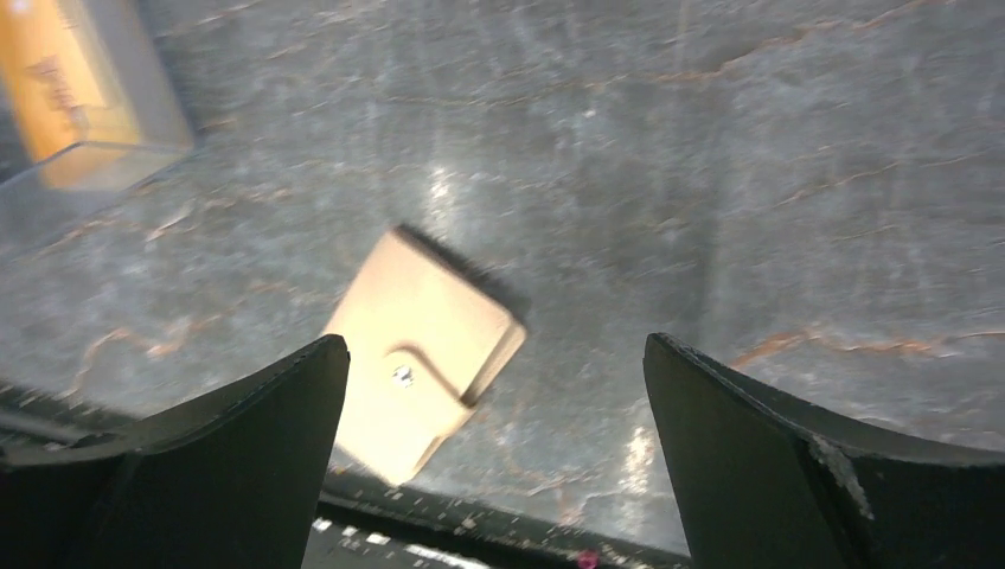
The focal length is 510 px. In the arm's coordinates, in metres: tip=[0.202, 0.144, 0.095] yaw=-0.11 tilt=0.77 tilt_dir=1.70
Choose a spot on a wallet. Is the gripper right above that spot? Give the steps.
Wallet: pixel (434, 338)
Spot straight below the gripper: (540, 298)
Error right in the image ≈ -0.046 m
Error up in the image ≈ -0.017 m
Image right, in the arm's axes = (cos(yaw), sin(yaw)) = (cos(-0.11), sin(-0.11)) = (0.994, -0.110)
Image up, in the arm's axes = (-sin(yaw), cos(yaw)) = (0.110, 0.994)
Move = error right · image right + error up · image up = -0.046 · (0.994, -0.110) + (-0.017) · (0.110, 0.994) = (-0.048, -0.012) m
Target = tip + move = (0.202, 0.144) + (-0.048, -0.012) = (0.154, 0.132) m
Distance to move = √((-0.048)² + (-0.012)²) = 0.049 m
Lined up (within 0.02 m)? 0.049 ≥ 0.02, so no
